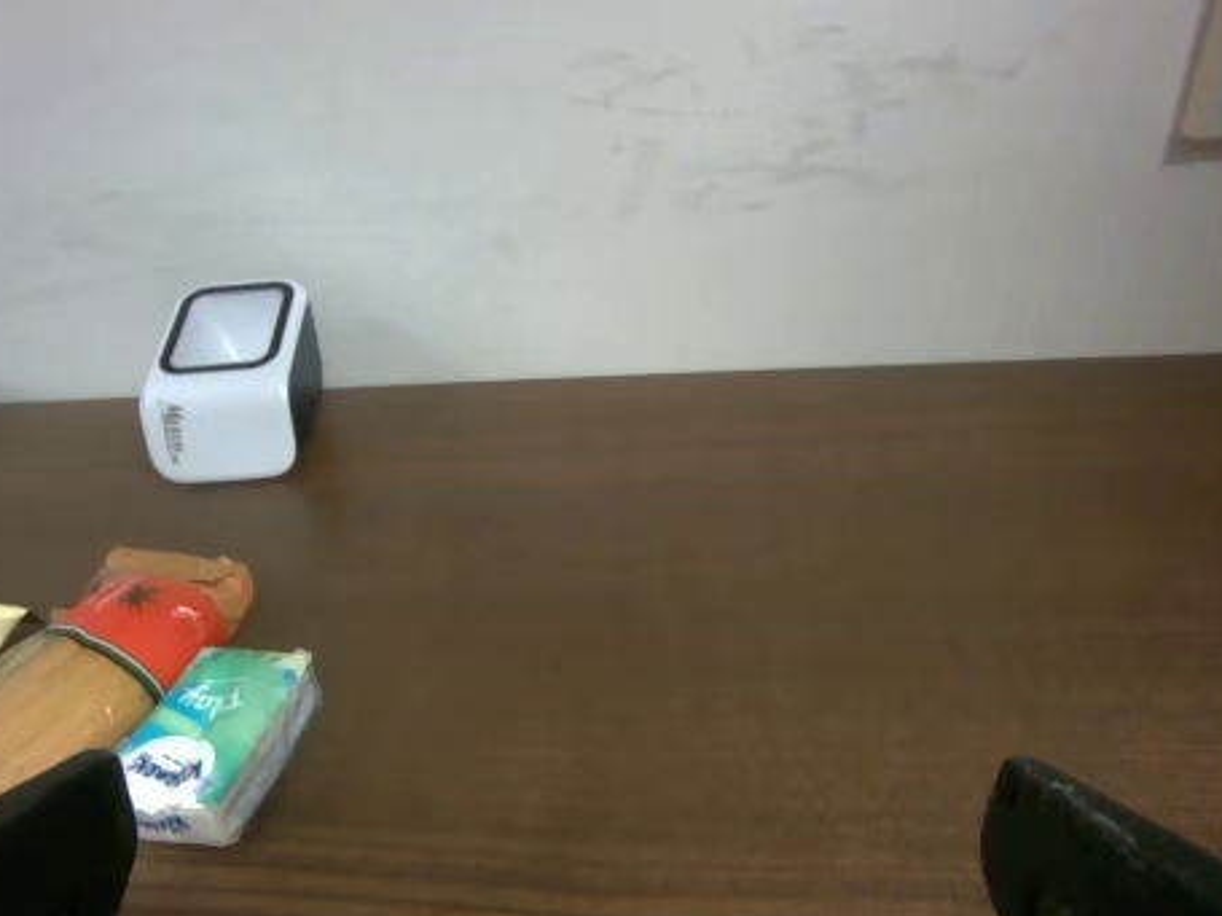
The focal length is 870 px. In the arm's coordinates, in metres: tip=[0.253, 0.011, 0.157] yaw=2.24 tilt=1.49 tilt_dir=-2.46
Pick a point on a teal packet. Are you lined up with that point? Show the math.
Teal packet: at (205, 753)
Where the gripper would land if lowered straight down: below the image
Gap right in the image ≈ -0.133 m
Gap up in the image ≈ 0.149 m
Image right, in the arm's axes = (cos(yaw), sin(yaw)) = (cos(2.24), sin(2.24)) = (-0.620, 0.784)
Image up, in the arm's axes = (-sin(yaw), cos(yaw)) = (-0.784, -0.620)
Move = gap right × image right + gap up × image up = -0.133 × (-0.620, 0.784) + 0.149 × (-0.784, -0.620) = (-0.034, -0.197) m
Goal = tip + move = (0.253, 0.011) + (-0.034, -0.197) = (0.219, -0.186) m
Length of the move = √((-0.034)² + (-0.197)²) = 0.200 m
Lined up (within 0.02 m)? 0.200 ≥ 0.02, so no
